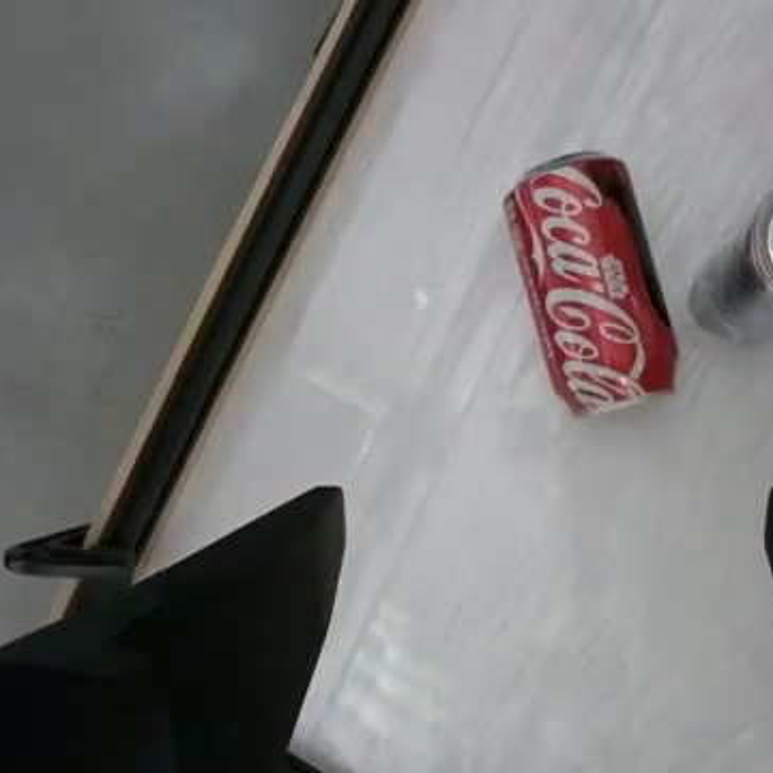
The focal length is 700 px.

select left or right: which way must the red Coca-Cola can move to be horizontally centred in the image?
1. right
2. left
2

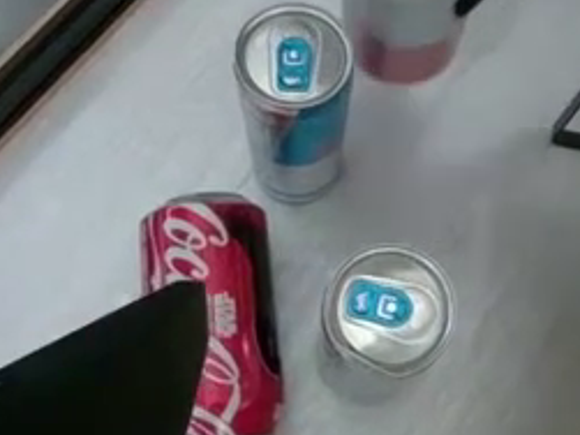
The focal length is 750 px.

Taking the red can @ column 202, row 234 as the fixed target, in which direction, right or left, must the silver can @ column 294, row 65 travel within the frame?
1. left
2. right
1

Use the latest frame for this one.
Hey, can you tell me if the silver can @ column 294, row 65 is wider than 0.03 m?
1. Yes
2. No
1

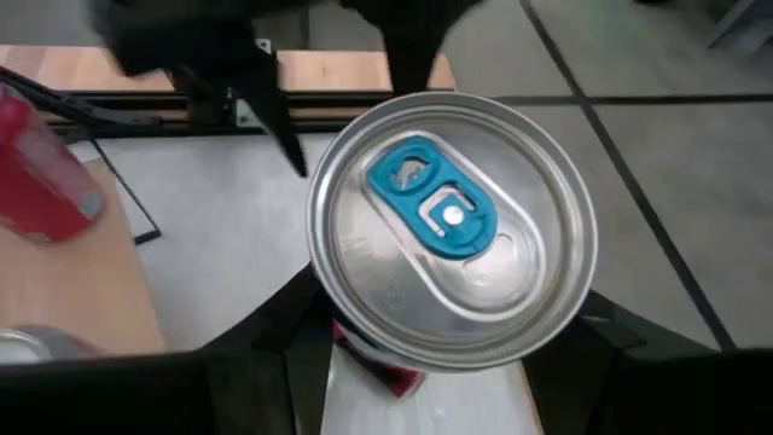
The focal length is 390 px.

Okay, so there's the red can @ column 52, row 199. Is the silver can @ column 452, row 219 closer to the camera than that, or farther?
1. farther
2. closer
2

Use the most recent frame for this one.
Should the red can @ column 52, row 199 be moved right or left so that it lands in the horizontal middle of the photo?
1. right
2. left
1

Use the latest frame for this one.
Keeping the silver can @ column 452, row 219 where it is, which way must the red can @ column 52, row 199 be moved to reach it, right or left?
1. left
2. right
2

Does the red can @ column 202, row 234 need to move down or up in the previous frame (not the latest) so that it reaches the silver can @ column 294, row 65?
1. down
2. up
2

